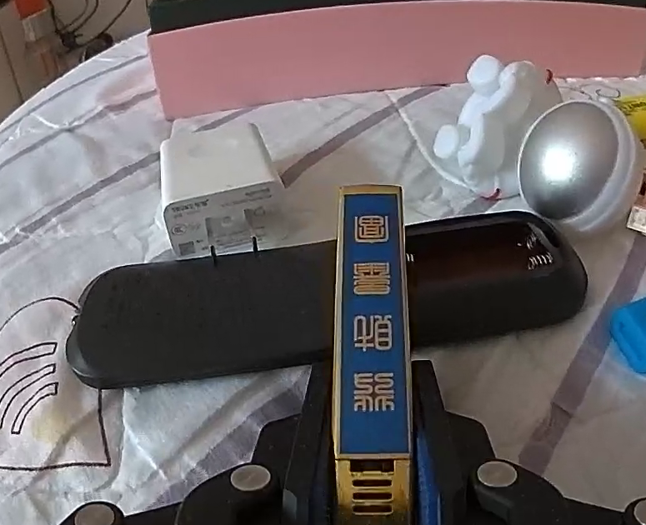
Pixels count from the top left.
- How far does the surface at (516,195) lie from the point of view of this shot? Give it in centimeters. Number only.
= 17.8
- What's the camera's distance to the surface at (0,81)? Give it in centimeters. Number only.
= 91.3
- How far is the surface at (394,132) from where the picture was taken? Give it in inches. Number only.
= 8.4
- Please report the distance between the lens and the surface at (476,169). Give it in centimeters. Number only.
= 16.6
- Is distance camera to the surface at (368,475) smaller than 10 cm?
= yes
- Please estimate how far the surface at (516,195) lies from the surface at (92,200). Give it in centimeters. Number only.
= 16.5
